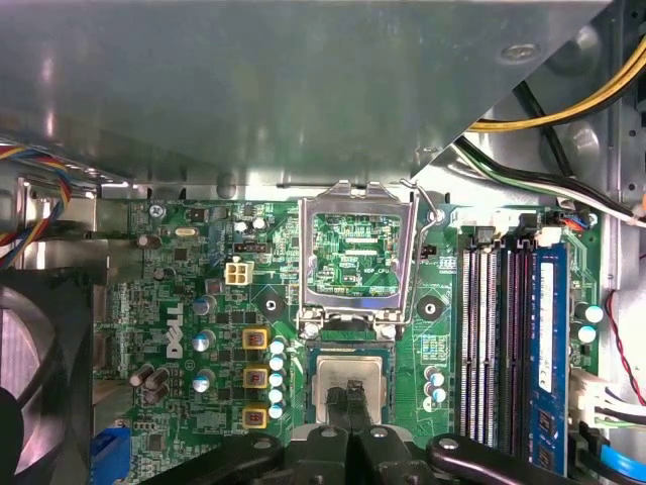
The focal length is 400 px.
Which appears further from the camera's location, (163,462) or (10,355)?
(163,462)

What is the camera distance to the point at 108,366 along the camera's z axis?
0.625 feet

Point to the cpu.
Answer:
(350, 389)

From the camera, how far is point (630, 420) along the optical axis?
154 millimetres

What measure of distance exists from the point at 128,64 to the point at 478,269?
6.41 inches

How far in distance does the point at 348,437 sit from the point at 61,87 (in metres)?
0.11

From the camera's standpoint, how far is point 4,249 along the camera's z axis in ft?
0.46

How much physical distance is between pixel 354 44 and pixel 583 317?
178mm

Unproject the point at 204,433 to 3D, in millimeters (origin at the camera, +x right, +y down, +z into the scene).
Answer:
(-57, 90, 191)

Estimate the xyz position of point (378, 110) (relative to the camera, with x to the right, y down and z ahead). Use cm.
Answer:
(1.2, -3.1, 9.0)

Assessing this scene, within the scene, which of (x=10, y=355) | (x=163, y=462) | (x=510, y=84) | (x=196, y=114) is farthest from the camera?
(x=163, y=462)

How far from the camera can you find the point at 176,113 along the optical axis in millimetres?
96

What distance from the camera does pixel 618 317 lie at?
7.62 inches

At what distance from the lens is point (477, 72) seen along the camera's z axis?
0.227ft

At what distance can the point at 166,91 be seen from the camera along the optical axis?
0.267 feet

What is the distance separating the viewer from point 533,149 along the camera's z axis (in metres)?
0.20

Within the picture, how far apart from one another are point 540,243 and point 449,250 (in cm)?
3.8

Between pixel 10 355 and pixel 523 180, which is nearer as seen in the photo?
pixel 10 355
